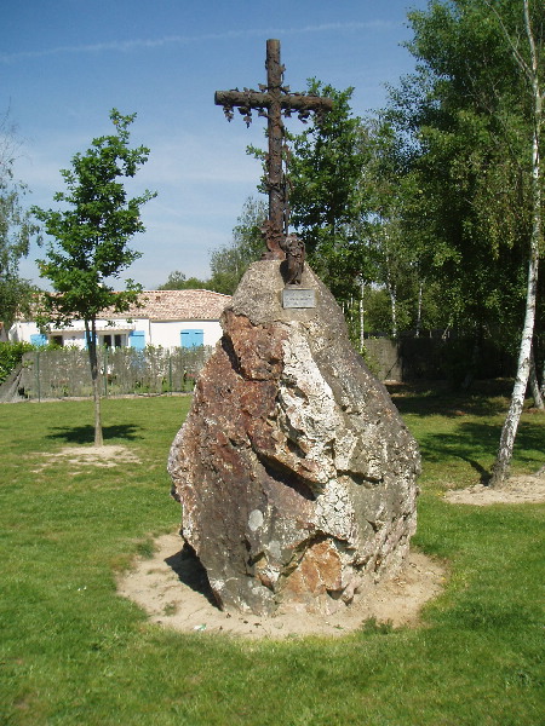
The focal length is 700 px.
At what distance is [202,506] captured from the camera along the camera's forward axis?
660 centimetres

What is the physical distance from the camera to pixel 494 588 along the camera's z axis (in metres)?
6.78

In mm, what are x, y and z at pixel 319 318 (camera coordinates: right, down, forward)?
(445, -422, 6648)

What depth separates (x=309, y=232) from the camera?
16422 mm

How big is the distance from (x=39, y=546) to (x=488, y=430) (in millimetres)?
12704

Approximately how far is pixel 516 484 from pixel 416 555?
4244mm

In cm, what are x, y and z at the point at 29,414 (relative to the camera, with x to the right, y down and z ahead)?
(-802, 170, 2302)

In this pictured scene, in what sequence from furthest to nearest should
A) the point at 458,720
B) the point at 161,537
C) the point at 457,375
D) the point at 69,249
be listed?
1. the point at 457,375
2. the point at 69,249
3. the point at 161,537
4. the point at 458,720

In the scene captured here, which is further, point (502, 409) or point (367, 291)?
point (367, 291)

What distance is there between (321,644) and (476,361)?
22198 millimetres

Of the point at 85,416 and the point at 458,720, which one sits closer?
the point at 458,720

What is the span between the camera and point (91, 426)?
64.5ft

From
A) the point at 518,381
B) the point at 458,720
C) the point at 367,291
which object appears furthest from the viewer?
the point at 367,291

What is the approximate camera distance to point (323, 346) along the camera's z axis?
6.56 meters

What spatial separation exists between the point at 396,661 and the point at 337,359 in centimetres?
266

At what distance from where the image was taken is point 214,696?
16.2ft

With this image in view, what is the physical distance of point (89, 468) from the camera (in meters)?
13.4

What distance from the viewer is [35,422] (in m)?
20.6

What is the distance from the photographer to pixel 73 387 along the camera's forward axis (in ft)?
94.0

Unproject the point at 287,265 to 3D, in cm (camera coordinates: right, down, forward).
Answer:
(15, -94, 669)

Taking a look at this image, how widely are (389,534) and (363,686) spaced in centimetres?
196

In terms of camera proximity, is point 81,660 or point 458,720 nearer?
point 458,720

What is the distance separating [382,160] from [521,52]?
413 inches
